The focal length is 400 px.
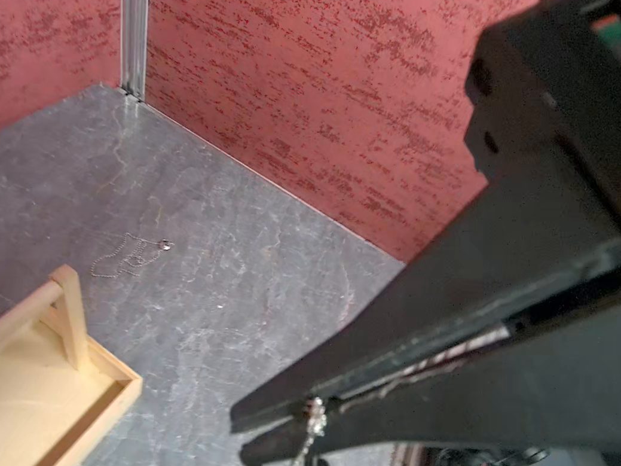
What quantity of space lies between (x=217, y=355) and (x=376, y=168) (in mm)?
410

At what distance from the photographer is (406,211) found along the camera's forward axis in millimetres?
746

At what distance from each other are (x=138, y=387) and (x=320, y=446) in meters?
0.399

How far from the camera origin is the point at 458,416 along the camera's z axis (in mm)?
69

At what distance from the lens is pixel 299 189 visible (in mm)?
813

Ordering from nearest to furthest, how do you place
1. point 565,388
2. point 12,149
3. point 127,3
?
point 565,388, point 12,149, point 127,3

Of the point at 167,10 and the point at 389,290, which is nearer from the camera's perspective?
the point at 389,290

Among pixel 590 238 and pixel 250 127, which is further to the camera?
pixel 250 127

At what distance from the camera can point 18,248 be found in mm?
492

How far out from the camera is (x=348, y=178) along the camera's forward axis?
0.758 meters

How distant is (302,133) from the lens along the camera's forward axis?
2.454ft

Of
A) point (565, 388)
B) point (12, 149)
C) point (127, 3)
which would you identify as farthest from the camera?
point (127, 3)

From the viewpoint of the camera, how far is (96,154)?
2.108ft

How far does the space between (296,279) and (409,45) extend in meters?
0.361

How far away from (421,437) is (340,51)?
25.55 inches

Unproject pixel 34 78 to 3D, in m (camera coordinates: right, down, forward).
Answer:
(-0.441, -0.229, 0.626)

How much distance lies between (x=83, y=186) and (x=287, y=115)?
360 mm

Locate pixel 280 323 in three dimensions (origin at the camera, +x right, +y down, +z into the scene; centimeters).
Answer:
(-4.5, 12.0, 56.1)

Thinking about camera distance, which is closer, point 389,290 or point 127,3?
point 389,290

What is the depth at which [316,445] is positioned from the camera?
79 mm

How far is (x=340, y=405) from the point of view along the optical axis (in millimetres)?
80

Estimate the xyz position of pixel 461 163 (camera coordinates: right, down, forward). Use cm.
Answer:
(23.7, -10.3, 66.5)
